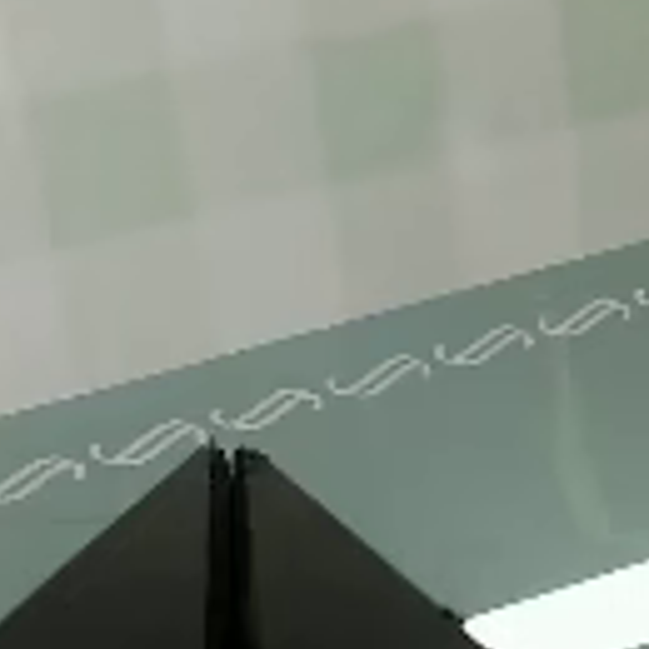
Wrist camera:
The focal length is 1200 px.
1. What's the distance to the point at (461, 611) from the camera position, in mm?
Looks like 374 millimetres.
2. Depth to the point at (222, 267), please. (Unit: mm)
It's 324 millimetres away.
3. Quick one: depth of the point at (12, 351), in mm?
It's about 305 millimetres away.
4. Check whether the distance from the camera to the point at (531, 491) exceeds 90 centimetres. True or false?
false
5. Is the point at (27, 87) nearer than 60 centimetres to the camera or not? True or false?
true
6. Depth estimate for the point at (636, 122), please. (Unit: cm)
Approximately 36.7 centimetres.
